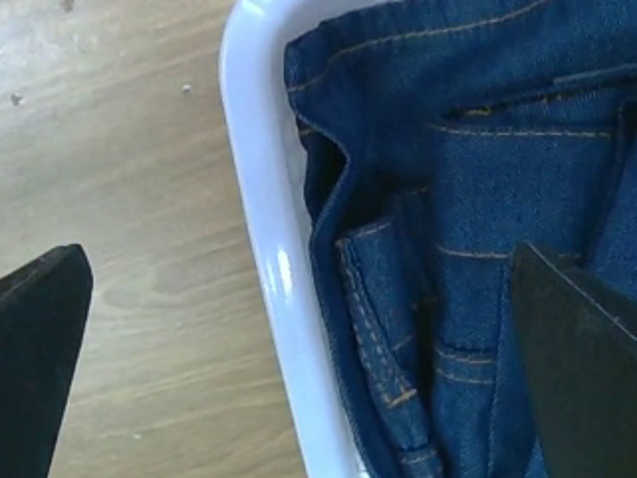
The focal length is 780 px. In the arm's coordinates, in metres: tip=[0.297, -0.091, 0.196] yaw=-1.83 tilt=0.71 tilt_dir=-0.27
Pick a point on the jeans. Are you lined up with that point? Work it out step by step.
Jeans: pixel (540, 179)
Spot straight below the gripper: (303, 181)
Gap right in the picture ≈ 0.069 m
Gap up in the picture ≈ 0.001 m
Picture right, in the arm's axes = (cos(yaw), sin(yaw)) = (cos(-1.83), sin(-1.83)) = (-0.256, -0.967)
Picture up, in the arm's axes = (-sin(yaw), cos(yaw)) = (0.967, -0.256)
Move = gap right · picture right + gap up · picture up = 0.069 · (-0.256, -0.967) + 0.001 · (0.967, -0.256) = (-0.017, -0.067) m
Goal = tip + move = (0.297, -0.091) + (-0.017, -0.067) = (0.280, -0.158) m
Length of the move = √((-0.017)² + (-0.067)²) = 0.069 m
Lined up (within 0.02 m)? 0.069 ≥ 0.02, so no
